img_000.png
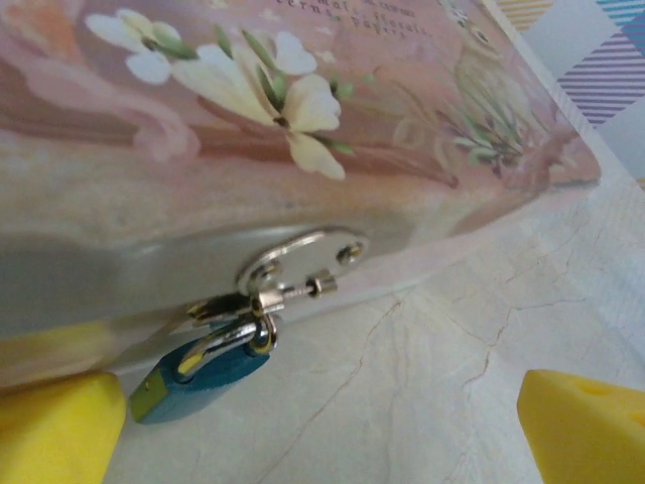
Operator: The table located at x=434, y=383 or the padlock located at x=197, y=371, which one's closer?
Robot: The padlock.
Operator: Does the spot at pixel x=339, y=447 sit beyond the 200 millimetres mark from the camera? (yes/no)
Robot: No
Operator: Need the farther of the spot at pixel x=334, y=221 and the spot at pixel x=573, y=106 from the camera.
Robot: It would be the spot at pixel x=573, y=106.
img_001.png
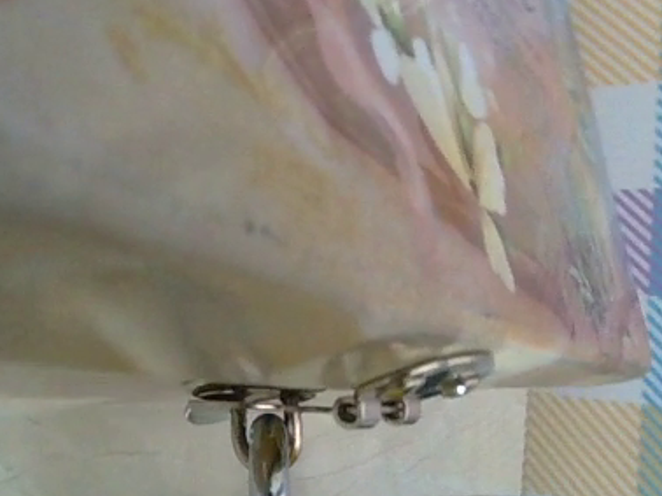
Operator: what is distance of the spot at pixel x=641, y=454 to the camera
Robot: Roughly 571 millimetres from the viewpoint.
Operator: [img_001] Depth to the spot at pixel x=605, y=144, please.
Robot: 614 millimetres or so.
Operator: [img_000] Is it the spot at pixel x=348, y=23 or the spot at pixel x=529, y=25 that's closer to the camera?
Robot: The spot at pixel x=348, y=23 is closest.
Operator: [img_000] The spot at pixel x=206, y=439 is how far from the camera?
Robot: 109 millimetres.
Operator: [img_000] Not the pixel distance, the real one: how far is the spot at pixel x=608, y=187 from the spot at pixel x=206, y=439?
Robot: Looks like 466 millimetres.
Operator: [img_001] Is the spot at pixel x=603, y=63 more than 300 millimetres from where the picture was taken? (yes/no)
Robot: Yes
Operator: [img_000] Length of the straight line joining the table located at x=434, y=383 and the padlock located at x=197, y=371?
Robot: Around 113 millimetres.
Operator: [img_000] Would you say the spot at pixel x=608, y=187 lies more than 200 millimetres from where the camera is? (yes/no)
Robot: Yes
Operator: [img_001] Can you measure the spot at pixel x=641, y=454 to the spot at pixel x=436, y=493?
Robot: Around 262 millimetres.
